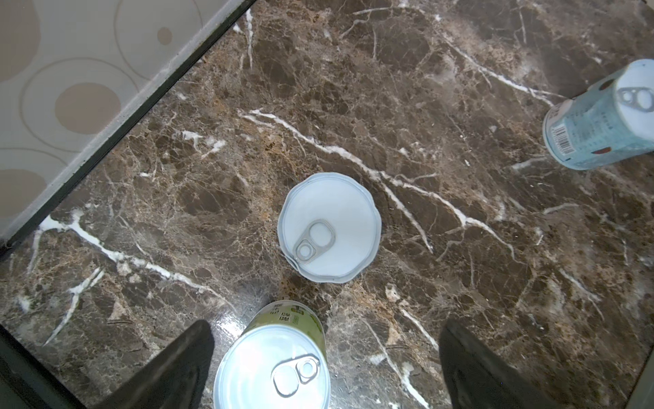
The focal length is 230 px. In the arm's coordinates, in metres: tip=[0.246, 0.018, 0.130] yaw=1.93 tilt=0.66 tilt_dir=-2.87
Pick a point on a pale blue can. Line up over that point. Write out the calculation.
Pale blue can: at (589, 137)
Going straight down, the gripper lands at: (312, 289)
Offset right in the picture ≈ 0.259 m
Offset up in the picture ≈ 0.129 m
Picture right, in the arm's axes = (cos(yaw), sin(yaw)) = (cos(1.93), sin(1.93)) = (-0.352, 0.936)
Picture up, in the arm's axes = (-sin(yaw), cos(yaw)) = (-0.936, -0.352)
Move = offset right × picture right + offset up × picture up = 0.259 × (-0.352, 0.936) + 0.129 × (-0.936, -0.352) = (-0.212, 0.197) m
Goal = tip + move = (0.246, 0.018) + (-0.212, 0.197) = (0.034, 0.215) m
Distance to move = √((-0.212)² + 0.197²) = 0.289 m
Lined up before the move (within 0.02 m)? 0.289 ≥ 0.02, so no
